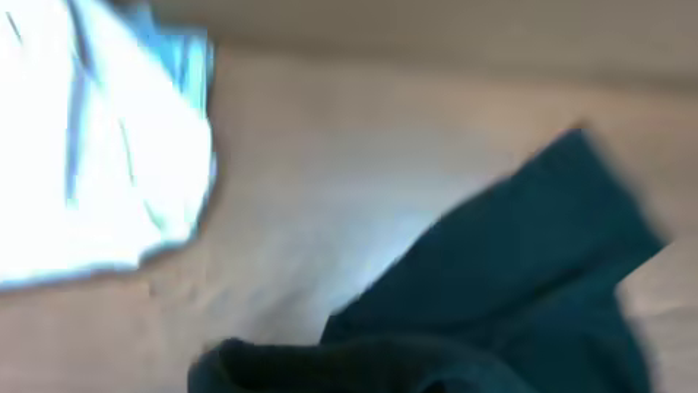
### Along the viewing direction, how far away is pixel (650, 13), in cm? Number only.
40.4

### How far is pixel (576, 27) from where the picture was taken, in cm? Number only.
43.2

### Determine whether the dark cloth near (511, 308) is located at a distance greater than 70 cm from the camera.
No.

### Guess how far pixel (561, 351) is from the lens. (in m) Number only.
0.418

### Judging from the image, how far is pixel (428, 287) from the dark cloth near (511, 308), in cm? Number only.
8.1

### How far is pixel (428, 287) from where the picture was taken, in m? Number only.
0.436

